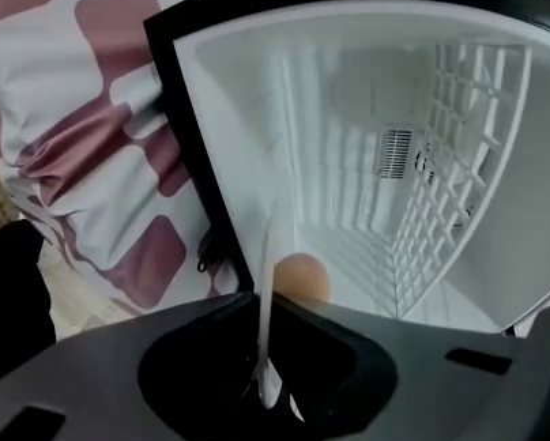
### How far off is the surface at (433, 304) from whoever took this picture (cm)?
Estimated at 29.5 centimeters.

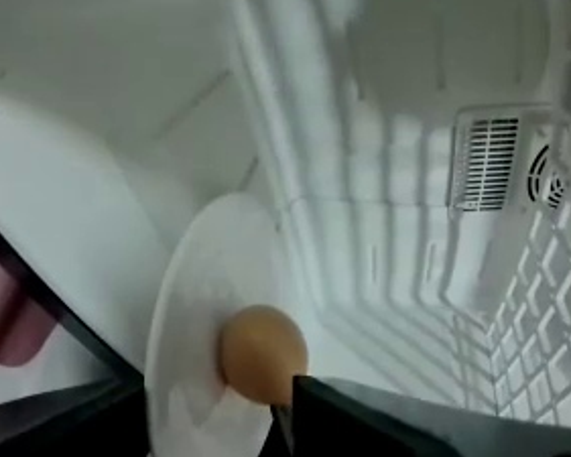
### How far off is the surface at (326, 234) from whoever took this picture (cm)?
Estimated at 31.3 centimeters.

